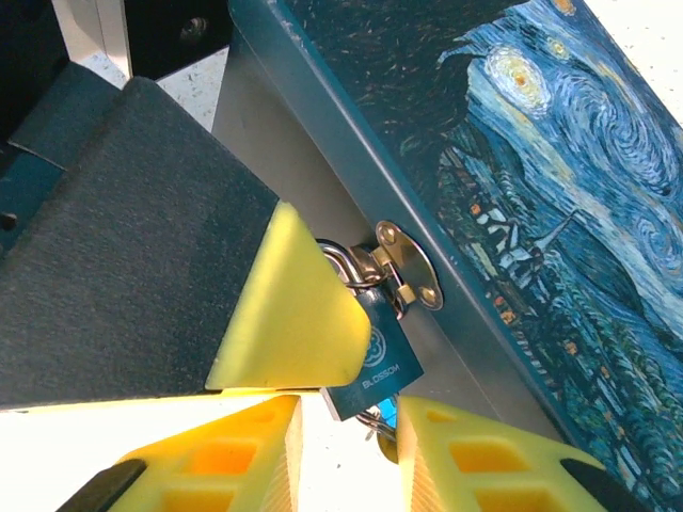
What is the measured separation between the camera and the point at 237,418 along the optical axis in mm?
79

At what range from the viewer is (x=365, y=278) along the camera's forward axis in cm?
10.1

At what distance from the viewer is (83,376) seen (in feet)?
0.189

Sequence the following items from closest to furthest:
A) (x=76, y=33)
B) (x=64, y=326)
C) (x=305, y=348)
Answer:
(x=64, y=326), (x=305, y=348), (x=76, y=33)

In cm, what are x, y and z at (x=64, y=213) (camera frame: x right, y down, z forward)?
(-4.2, -0.7, 6.2)

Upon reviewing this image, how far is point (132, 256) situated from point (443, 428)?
5.9 cm

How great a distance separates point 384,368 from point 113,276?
2.37 inches

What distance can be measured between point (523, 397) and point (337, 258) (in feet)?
0.172

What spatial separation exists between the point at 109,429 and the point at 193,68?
180 mm

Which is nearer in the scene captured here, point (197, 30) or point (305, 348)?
point (305, 348)

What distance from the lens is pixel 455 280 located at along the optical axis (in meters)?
0.091

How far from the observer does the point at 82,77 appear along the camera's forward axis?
75mm

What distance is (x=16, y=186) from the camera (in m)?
0.066

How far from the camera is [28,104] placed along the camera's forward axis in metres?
0.073

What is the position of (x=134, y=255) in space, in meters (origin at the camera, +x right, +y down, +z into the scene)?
(-0.032, -0.001, 0.064)

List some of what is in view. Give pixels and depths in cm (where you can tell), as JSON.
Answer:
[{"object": "blue padlock", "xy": [382, 357], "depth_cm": 9.7}, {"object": "swirl-painted box", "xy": [534, 171]}, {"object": "brass hasp", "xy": [407, 262], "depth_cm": 9.8}]

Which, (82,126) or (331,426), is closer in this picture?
(82,126)

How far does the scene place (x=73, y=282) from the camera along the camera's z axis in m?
0.060
